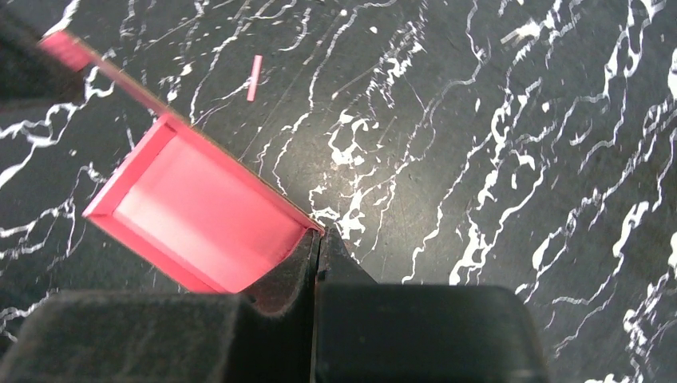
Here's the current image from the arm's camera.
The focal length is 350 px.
The distance from the camera to pixel column 435, row 207 is 0.28 metres.
Pixel column 631, row 28 lies at a distance from pixel column 506, row 60 of about 0.12 metres.
Measured point to point, pixel column 435, row 207 and pixel column 607, row 144 are 0.16 metres apart.
